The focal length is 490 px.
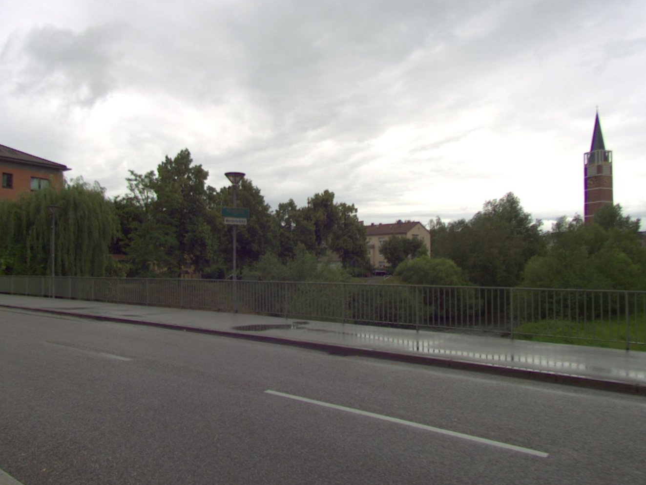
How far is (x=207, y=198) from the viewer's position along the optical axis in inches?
1943

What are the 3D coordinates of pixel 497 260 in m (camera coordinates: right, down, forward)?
(23.77, 2.42, 70.55)

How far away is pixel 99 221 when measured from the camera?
3472cm

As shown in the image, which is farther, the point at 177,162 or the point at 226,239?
the point at 226,239

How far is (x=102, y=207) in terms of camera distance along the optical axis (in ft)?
118

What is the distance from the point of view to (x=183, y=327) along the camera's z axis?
11647 mm

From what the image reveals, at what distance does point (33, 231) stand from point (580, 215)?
71.3 meters

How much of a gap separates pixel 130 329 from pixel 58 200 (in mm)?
28412

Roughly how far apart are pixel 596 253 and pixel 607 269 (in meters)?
11.7

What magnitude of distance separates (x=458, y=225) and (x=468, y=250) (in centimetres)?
417

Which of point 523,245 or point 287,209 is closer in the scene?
point 287,209

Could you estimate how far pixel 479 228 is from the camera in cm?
7114

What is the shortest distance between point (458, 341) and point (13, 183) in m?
47.5

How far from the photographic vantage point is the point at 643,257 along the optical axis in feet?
207

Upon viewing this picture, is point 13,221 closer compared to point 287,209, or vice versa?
point 13,221

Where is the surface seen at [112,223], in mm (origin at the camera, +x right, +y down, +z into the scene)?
(-16355, -1464, 36315)

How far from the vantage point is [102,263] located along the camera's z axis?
35169 millimetres

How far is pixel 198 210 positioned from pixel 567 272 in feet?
120

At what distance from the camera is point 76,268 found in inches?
1297

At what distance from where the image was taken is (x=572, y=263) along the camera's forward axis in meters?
51.0

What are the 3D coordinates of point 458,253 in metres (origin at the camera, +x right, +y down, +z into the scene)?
(19.44, 1.61, 73.71)

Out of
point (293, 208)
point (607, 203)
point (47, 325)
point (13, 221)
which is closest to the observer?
point (47, 325)

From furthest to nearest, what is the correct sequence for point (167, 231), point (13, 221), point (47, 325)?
point (167, 231)
point (13, 221)
point (47, 325)
